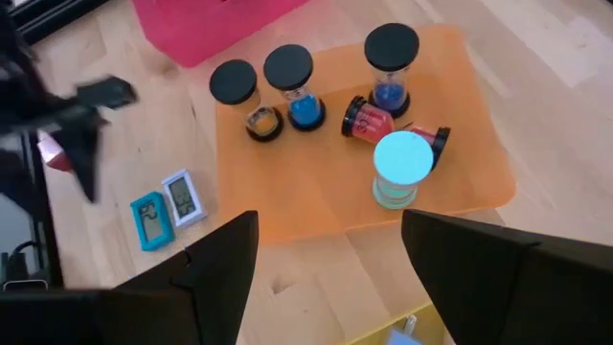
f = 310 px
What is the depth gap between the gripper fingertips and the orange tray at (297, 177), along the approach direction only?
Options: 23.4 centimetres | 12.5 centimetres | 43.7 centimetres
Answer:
23.4 centimetres
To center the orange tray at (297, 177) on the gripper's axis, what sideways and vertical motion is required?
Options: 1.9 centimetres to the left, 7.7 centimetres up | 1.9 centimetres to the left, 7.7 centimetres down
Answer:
1.9 centimetres to the left, 7.7 centimetres down
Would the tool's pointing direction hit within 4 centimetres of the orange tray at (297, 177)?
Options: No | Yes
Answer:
No
